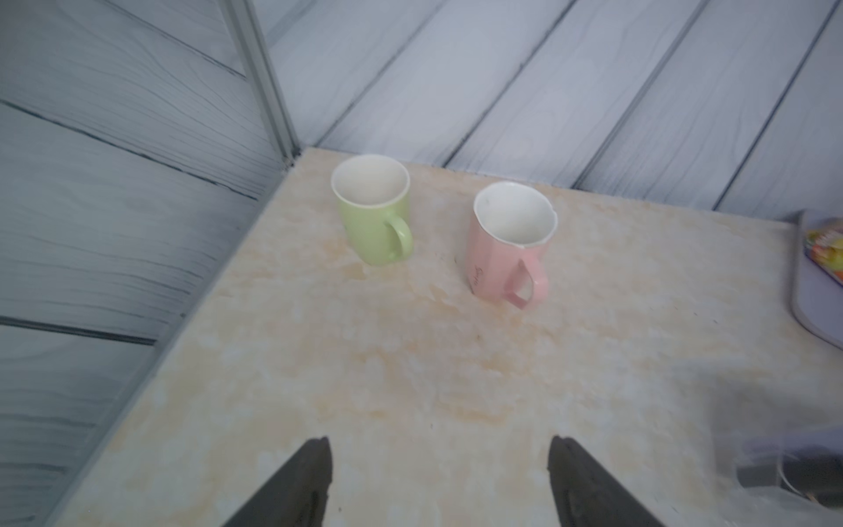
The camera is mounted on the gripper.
For alignment with the organizer at (776, 475), how much vertical motion in the tool frame does the gripper need?
A. up: 140 mm B. down: 140 mm
Answer:
B.
Does reaching the organizer at (776, 475) mean moving the hand left or right?
A. right B. left
Answer:
A.
What's the approach-axis offset to the organizer at (776, 475) from the fingertips?
A. 42 mm B. 75 mm
Answer:
B.
